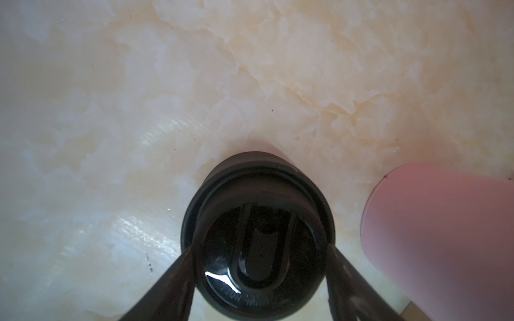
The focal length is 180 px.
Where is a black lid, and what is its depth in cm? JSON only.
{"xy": [257, 226], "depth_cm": 8.8}
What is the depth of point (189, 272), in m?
0.087
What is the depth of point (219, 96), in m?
0.128
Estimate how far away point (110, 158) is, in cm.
12.1
